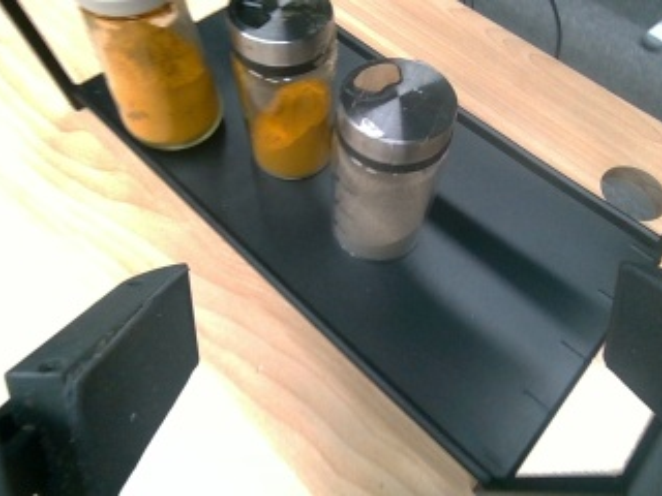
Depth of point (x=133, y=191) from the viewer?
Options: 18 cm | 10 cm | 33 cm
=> 33 cm
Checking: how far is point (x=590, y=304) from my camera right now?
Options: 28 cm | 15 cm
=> 28 cm
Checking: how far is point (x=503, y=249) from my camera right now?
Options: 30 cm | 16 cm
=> 30 cm
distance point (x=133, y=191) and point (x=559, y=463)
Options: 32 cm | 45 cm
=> 32 cm
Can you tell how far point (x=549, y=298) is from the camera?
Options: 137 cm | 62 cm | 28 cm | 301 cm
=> 28 cm
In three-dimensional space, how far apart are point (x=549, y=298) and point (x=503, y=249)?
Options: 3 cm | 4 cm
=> 4 cm
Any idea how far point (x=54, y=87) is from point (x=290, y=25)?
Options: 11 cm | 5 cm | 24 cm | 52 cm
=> 24 cm
